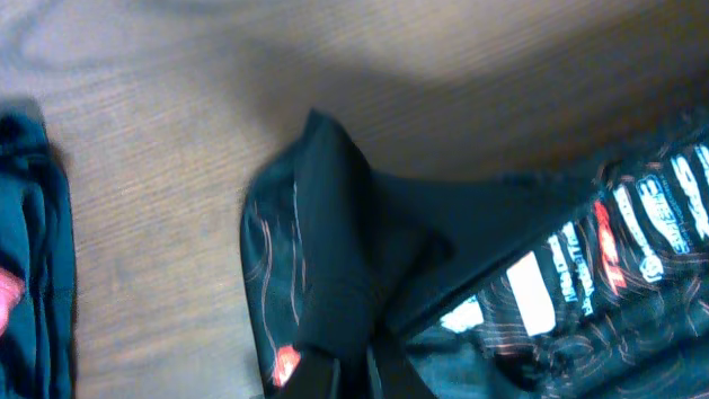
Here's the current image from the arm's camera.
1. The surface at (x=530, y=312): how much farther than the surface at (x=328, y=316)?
0.198 metres
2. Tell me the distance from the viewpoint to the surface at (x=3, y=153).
0.238 metres
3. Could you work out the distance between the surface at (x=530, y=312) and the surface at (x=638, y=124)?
0.177 metres
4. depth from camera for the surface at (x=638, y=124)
0.295 metres
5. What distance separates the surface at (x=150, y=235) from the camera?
0.269 metres
